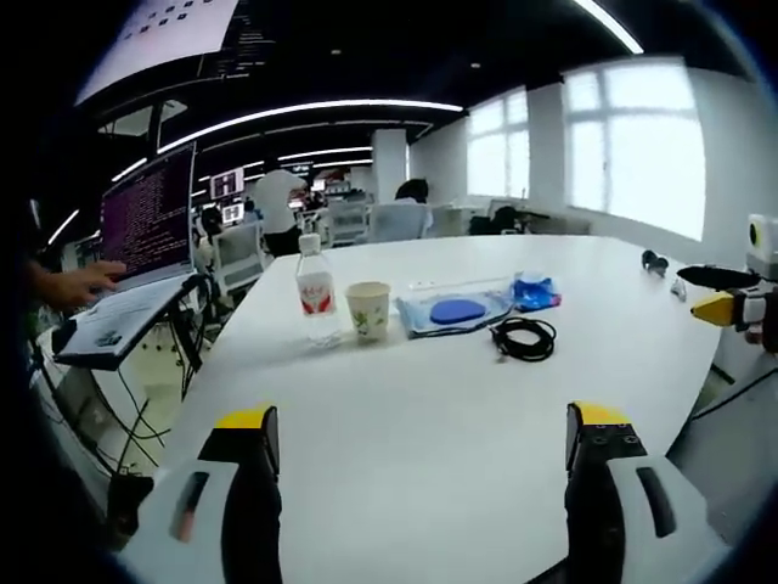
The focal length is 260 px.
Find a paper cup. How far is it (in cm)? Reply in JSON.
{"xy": [368, 309], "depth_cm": 39.0}
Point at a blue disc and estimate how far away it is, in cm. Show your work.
Pixel: (455, 310)
Edge pixels: (430, 312), (485, 312)
Apparent span = 485 - 430 = 55 px
True span: about 10.4 cm
Distance = focal length * true span / apparent span = 260 * 10.4 / 55 = 49.2 cm
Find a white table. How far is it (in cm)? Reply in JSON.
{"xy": [438, 414], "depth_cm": 26.9}
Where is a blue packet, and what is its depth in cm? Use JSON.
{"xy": [533, 292], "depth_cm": 53.5}
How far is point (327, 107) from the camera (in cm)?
357.7
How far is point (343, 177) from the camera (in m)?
5.526
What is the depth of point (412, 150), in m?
6.423
